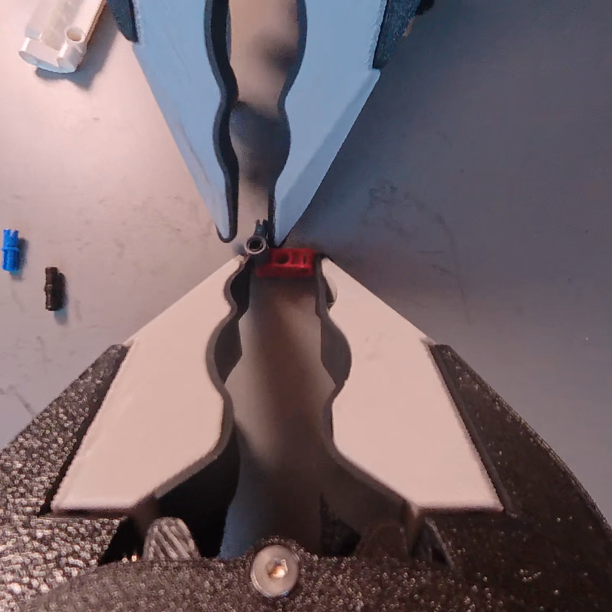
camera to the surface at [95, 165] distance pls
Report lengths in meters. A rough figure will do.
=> Around 0.16 meters.
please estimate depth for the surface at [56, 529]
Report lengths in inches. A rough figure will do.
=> It's roughly 2 inches from the lens.
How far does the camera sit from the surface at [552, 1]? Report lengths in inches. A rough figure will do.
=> 7 inches, roughly.
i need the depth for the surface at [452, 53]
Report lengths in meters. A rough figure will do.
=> Its depth is about 0.18 meters.
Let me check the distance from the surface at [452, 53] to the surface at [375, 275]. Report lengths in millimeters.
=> Around 102 millimeters, point to point.
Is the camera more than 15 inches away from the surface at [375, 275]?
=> No.
